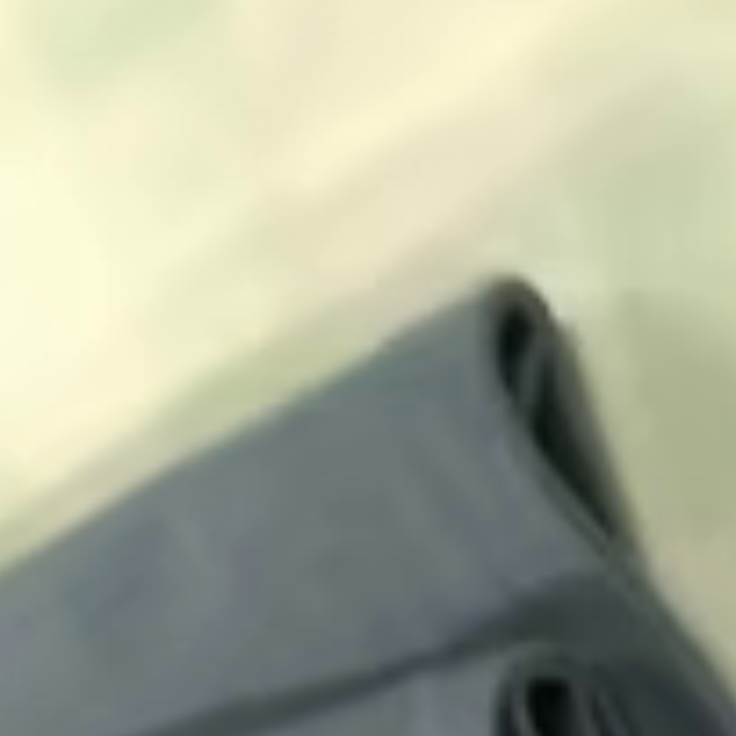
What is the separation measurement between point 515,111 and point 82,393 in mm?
96

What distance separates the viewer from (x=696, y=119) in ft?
0.598

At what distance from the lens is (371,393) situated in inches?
8.53

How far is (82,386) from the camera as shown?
26.1 centimetres

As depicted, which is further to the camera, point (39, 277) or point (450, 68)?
point (39, 277)

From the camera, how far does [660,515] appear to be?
19.6cm

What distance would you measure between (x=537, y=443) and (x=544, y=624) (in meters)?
0.023

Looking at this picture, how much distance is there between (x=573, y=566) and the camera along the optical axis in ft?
0.657

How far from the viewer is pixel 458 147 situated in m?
0.203

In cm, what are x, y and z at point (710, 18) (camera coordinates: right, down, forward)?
(3.5, -3.5, 17.8)

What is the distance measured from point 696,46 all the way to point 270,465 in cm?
8.3

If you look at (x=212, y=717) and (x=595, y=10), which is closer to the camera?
(x=595, y=10)

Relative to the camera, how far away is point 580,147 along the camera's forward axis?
0.192m

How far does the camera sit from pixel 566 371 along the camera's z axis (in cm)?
20.2

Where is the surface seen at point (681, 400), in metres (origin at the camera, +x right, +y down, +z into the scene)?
(0.035, 0.004, 0.191)

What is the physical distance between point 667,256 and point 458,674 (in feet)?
0.206

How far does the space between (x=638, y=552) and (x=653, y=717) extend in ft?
0.068

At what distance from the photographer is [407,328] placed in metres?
0.216

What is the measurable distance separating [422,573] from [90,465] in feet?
0.238

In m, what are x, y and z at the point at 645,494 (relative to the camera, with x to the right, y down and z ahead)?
(0.033, 0.015, 0.196)
